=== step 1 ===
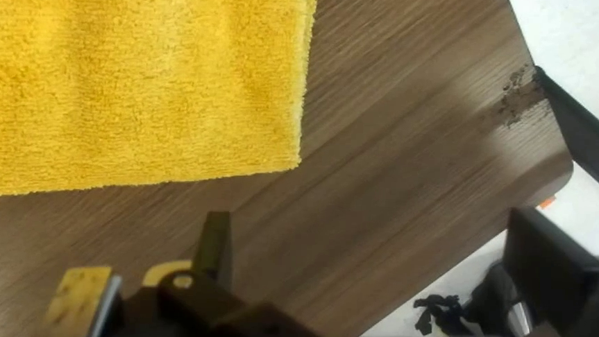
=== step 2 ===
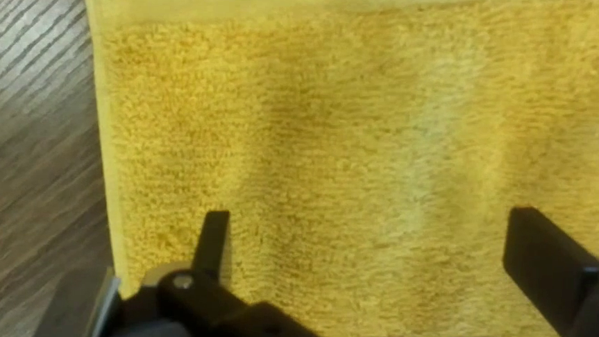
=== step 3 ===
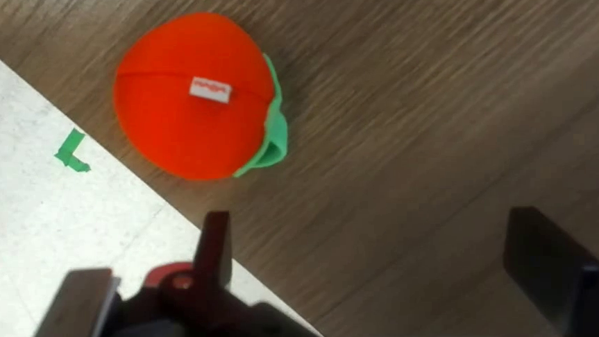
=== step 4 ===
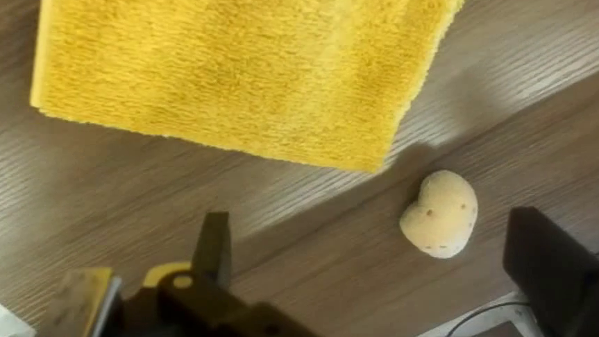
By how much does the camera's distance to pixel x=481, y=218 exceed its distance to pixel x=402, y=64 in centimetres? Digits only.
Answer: 8
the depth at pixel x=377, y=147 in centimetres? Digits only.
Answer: 30
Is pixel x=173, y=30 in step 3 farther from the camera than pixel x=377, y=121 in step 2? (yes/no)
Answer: No.
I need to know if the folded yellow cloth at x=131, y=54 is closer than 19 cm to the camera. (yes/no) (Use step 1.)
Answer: No.
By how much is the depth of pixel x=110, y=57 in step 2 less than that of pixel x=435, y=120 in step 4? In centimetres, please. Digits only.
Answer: 13
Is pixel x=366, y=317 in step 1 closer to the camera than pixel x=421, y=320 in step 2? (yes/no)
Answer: No.
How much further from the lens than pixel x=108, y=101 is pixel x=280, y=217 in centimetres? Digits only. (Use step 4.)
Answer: 6
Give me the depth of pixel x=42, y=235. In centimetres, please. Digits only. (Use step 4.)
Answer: 29
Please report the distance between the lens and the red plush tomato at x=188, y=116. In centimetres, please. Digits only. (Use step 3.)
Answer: 15
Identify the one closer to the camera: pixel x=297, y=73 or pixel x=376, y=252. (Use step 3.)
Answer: pixel x=297, y=73
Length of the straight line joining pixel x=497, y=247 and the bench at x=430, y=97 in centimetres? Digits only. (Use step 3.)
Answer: 7
